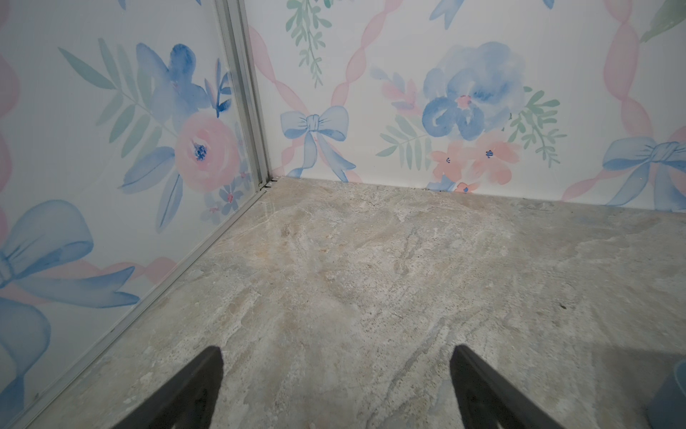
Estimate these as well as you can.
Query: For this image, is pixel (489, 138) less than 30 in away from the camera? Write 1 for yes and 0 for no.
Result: 1
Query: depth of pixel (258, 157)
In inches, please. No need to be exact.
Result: 20 in
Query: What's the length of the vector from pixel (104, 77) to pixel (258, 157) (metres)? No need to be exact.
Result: 0.26 m
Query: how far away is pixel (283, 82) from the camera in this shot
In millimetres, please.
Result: 446 mm
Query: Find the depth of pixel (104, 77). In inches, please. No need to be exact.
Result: 10 in
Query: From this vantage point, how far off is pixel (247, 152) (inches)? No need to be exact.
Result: 19 in
